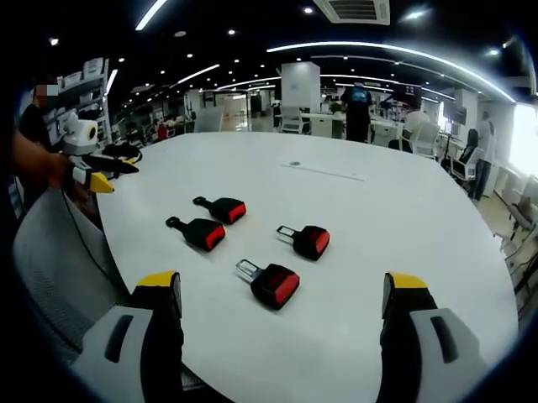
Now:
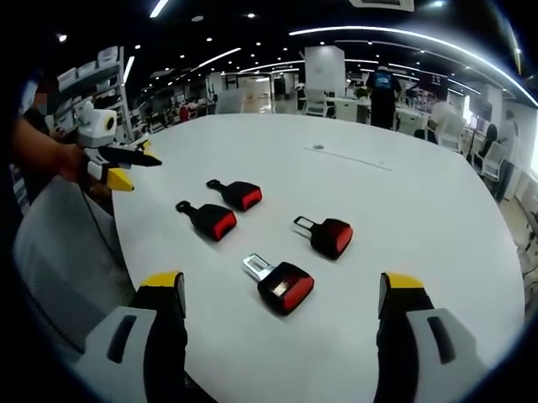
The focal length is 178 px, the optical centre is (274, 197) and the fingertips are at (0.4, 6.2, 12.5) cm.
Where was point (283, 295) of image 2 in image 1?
[274, 291]
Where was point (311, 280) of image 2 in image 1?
[297, 277]
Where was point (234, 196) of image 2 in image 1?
[220, 211]
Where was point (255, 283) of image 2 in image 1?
[247, 284]
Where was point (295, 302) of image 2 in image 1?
[285, 297]
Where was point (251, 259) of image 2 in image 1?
[242, 265]
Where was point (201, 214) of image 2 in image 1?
[191, 228]
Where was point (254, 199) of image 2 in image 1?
[239, 213]
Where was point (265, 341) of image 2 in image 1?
[261, 334]
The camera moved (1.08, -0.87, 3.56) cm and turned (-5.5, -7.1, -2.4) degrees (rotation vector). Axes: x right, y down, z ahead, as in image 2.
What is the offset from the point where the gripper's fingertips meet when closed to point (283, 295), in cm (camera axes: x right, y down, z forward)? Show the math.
In image 1: (274, 291)
Lens distortion: large, but it mostly cancels out here
Without the rotation = (274, 291) rotated by (5.5, 7.1, 2.4) degrees = (292, 271)
Disparity in y = 271 - 295 = -24 px
Pixels from centre = 271 - 197 = 74 px
Depth = (focal length × move down - pixels from centre × move ahead) / disparity = (178 × (-0.87) - 74 × 3.56) / (-24) = (-154.86 - 263.44) / (-24) = -418.3 / (-24) = 17.4 cm
Right of the camera ≈ 1.0 cm
Down from the camera ≈ 10.9 cm
Offset = (right, down, depth) - fingertips = (1.0, 10.9, 17.4) - (0.4, 6.2, 12.5) = (0.6, 4.7, 4.9) cm
Between the fingers? no
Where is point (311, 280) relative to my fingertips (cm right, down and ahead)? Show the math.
In image 1: (297, 277)
Lens distortion: small
Without the rotation = (297, 277) rotated by (5.5, 7.1, 2.4) degrees = (316, 260)
Disparity in y = 260 - 280 = -20 px
Pixels from centre = 260 - 197 = 63 px
Depth = (focal length × move down - pixels from centre × move ahead) / disparity = (178 × (-0.87) - 63 × 3.56) / (-20) = (-154.86 - 224.28) / (-20) = -379.14 / (-20) = 19.0 cm
Right of the camera ≈ 4.3 cm
Down from the camera ≈ 9.8 cm
Offset = (right, down, depth) - fingertips = (4.3, 9.8, 19.0) - (0.4, 6.2, 12.5) = (3.9, 3.6, 6.5) cm
Between the fingers? no
